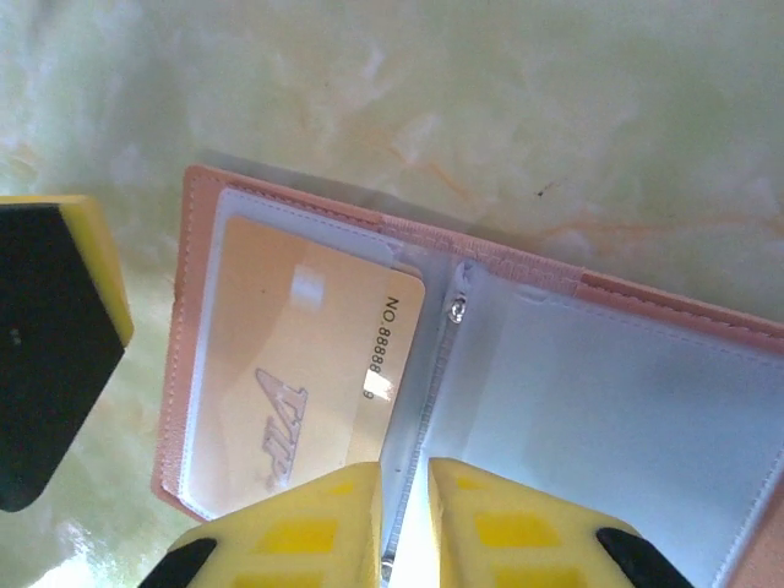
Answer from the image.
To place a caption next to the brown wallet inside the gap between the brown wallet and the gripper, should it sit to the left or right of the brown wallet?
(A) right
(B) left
(B) left
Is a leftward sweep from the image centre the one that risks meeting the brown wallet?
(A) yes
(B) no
(B) no
